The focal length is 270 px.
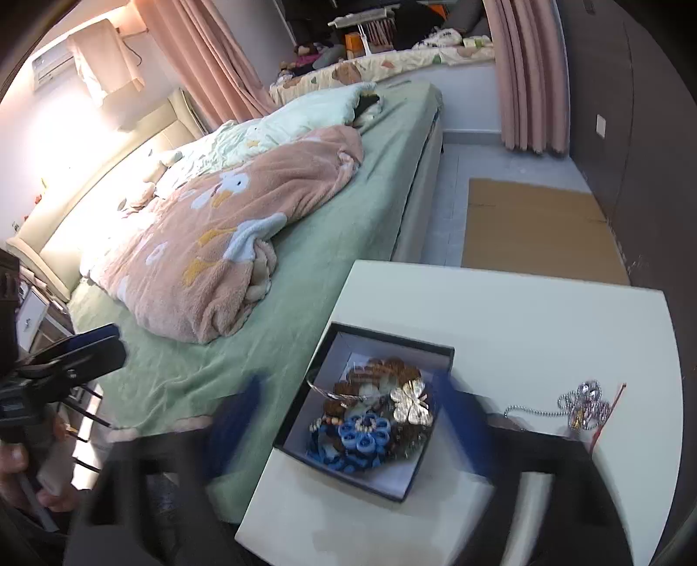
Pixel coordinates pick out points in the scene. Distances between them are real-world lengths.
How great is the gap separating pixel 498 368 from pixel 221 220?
0.454 meters

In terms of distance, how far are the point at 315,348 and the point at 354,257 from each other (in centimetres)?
14.6

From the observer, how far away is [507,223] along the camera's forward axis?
2.961 feet

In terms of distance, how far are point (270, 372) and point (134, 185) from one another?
5.015ft

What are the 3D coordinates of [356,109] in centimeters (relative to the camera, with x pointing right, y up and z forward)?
(2.7, 60.7, 70.8)

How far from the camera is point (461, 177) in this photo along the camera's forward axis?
3.826 ft

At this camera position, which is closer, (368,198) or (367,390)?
(367,390)

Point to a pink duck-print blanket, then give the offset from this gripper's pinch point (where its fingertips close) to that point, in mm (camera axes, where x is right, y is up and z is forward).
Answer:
(227, 243), offset (-183, 119, 239)

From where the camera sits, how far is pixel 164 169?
1.112 m

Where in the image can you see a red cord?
(616, 408)

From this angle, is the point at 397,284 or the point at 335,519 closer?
the point at 335,519

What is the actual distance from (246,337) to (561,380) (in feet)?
1.199

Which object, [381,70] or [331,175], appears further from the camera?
[381,70]

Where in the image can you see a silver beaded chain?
(562, 407)

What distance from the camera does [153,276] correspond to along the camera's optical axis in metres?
0.392

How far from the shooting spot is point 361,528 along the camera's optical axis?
0.536ft

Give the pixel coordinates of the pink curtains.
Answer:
(527, 73)

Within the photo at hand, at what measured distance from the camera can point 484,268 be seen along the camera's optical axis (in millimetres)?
822

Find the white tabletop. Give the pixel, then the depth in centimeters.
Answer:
(522, 314), 23.6 centimeters

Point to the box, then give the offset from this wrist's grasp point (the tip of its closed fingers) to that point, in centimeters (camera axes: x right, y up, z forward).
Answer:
(301, 418), offset (-3.9, -6.1, 7.2)

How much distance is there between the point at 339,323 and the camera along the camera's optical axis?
23.0cm

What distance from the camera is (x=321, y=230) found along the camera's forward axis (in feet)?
1.415

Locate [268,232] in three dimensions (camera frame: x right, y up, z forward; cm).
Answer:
(-12.6, 10.4, 40.3)
